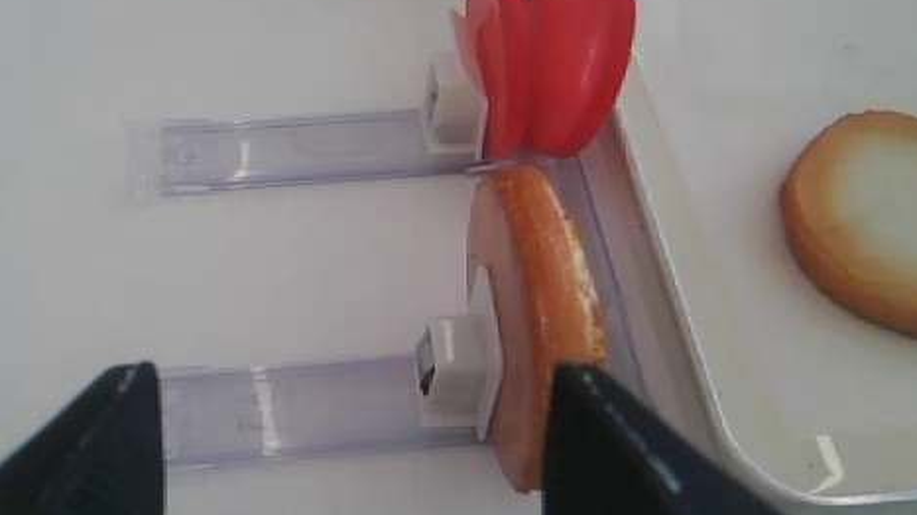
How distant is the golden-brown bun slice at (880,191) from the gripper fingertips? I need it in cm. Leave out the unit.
32.1
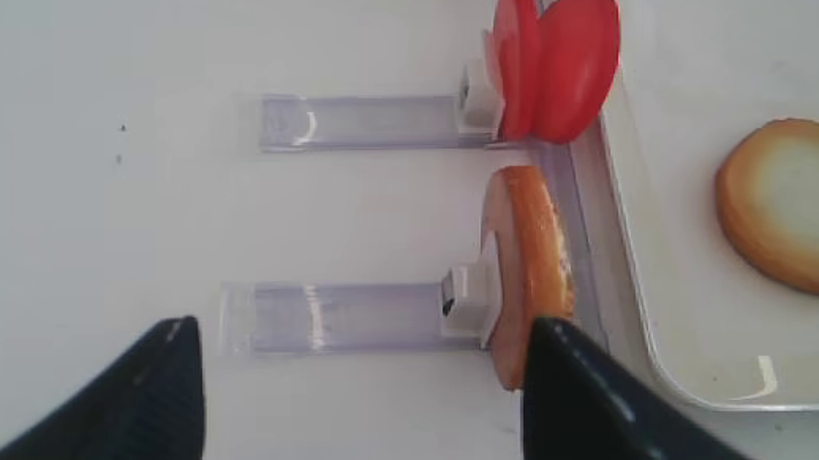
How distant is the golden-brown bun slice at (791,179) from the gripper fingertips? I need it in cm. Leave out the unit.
36.0
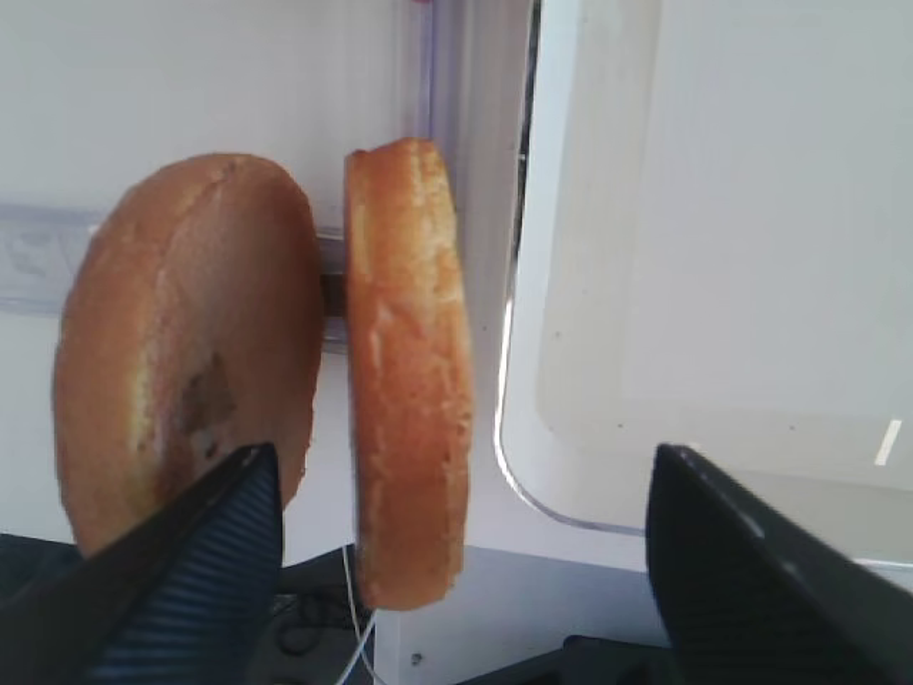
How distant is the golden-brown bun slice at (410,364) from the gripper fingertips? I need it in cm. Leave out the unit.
2.6
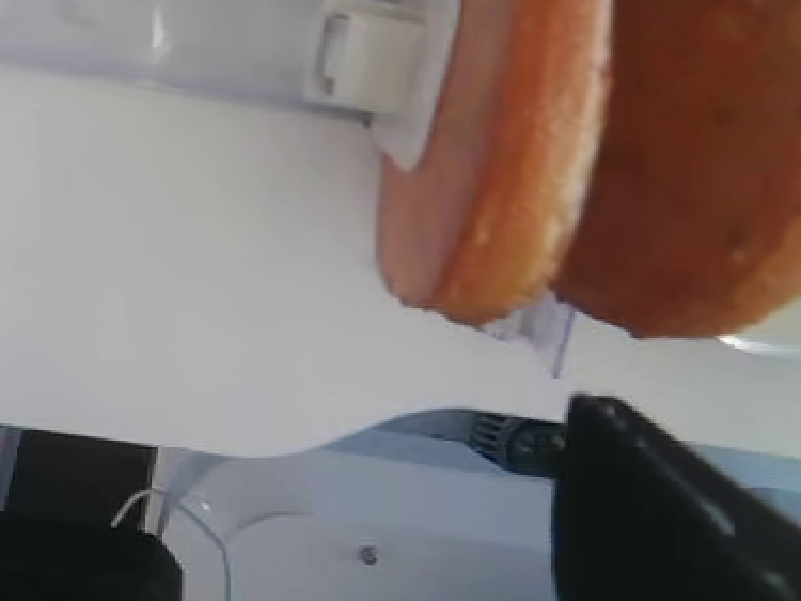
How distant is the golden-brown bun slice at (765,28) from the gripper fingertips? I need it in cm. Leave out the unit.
11.8
